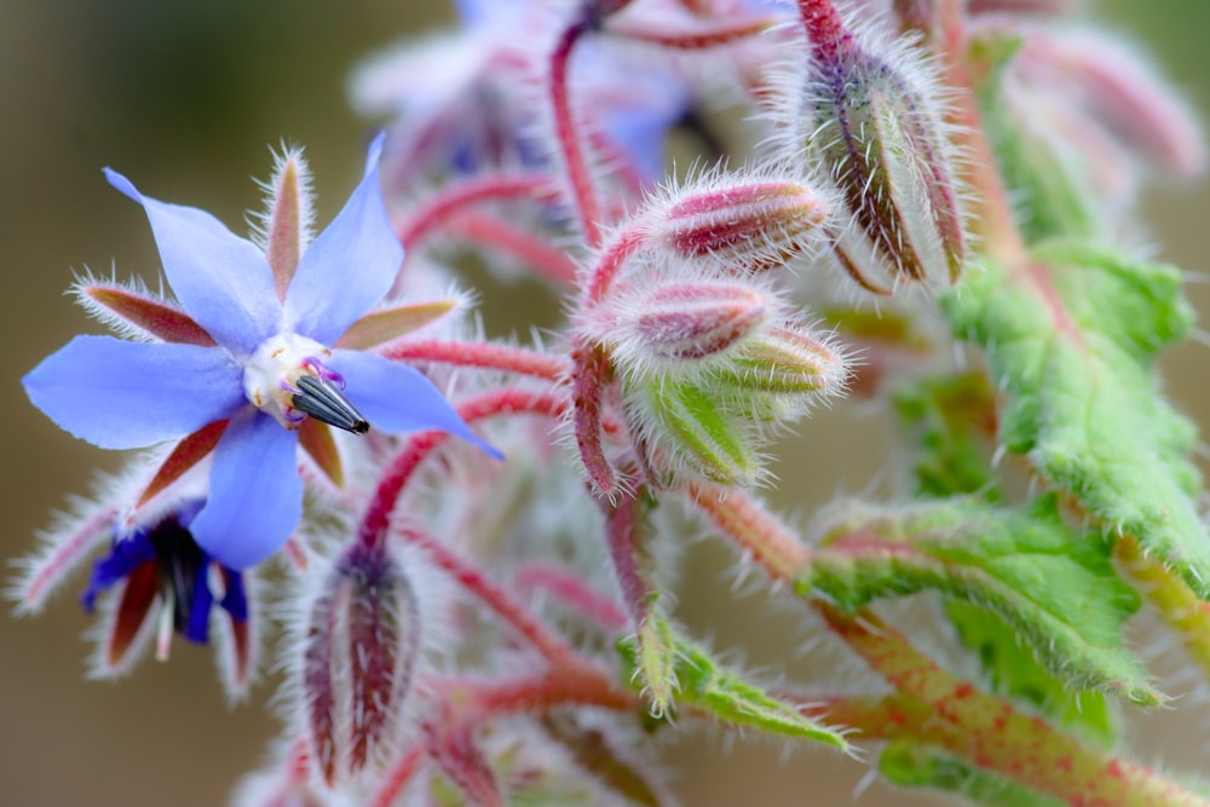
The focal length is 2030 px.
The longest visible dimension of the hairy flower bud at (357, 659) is 14 millimetres.
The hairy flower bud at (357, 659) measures 6 millimetres across.
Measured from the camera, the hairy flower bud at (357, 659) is 115 millimetres away.
